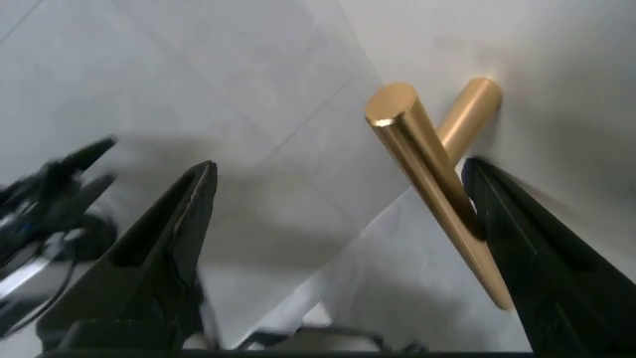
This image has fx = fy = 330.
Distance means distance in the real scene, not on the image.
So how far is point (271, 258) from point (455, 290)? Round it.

I'd say 0.43 m.

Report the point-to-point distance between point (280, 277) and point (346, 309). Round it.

Just about 0.20 m.

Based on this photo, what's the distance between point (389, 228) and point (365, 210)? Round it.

Around 0.08 m, point to point.

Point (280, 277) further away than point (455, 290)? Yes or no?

yes

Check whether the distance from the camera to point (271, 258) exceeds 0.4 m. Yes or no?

yes

